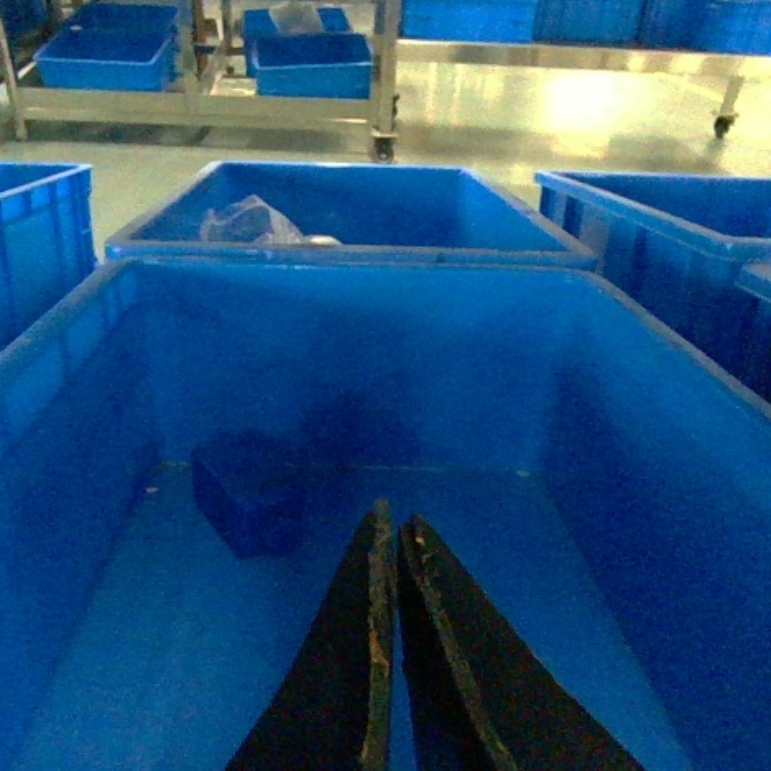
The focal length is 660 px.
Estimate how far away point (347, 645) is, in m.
0.070
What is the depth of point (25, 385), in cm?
28.5
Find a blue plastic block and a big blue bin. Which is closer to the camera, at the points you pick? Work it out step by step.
Blue plastic block: pixel (249, 490), depth ≈ 39.9 cm
Big blue bin: pixel (673, 237), depth ≈ 53.5 cm
Comparison: 39.9 < 53.5
Closer: blue plastic block
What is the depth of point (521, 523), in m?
0.446
